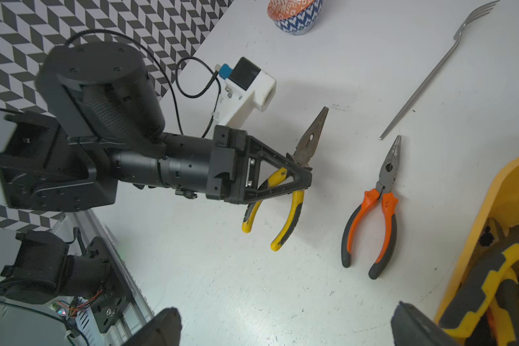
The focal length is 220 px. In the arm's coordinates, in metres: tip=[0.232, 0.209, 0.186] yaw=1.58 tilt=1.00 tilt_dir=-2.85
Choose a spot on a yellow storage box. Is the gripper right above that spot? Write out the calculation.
Yellow storage box: at (498, 187)
Where the gripper would land: (337, 313)
Gap right in the picture: about 0.146 m
Gap up in the picture: about 0.086 m
Picture right, in the arm's axes = (cos(yaw), sin(yaw)) = (cos(1.58), sin(1.58)) = (-0.009, 1.000)
Picture up, in the arm's axes = (-sin(yaw), cos(yaw)) = (-1.000, -0.009)
Move = gap right * picture right + gap up * picture up = 0.146 * (-0.009, 1.000) + 0.086 * (-1.000, -0.009) = (-0.087, 0.145) m
New position = tip + move = (0.232, 0.209) + (-0.087, 0.145) = (0.145, 0.354) m
Length of the move = sqrt((-0.087)^2 + 0.145^2) = 0.169 m
Lined up (within 0.02 m)? 0.169 >= 0.02, so no
